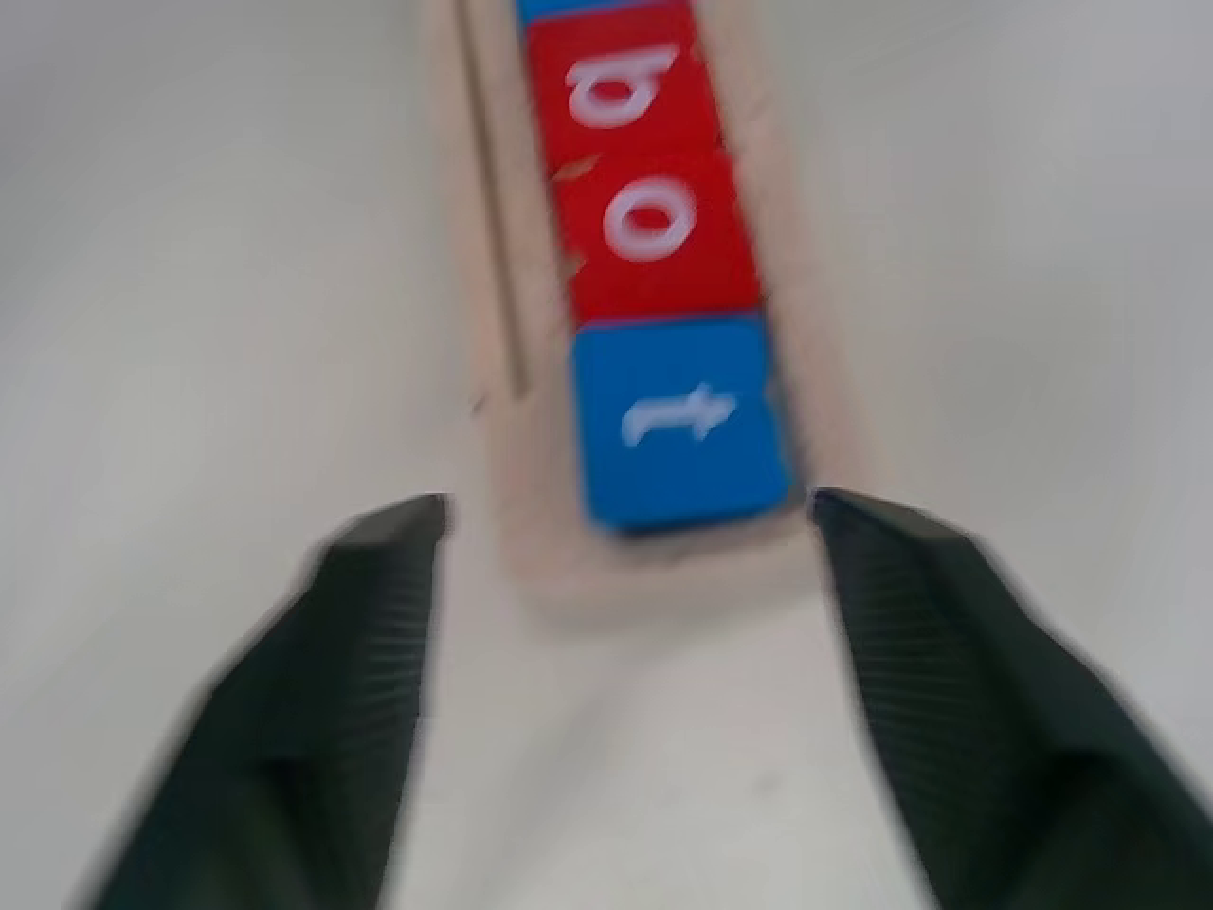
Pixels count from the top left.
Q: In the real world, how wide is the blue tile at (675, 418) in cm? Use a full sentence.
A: The real-world width of the blue tile at (675, 418) is close to 2.9 centimeters.
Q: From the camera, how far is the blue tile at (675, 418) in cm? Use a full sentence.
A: Relative to the camera, the blue tile at (675, 418) sits at a depth of 11.3 centimeters.
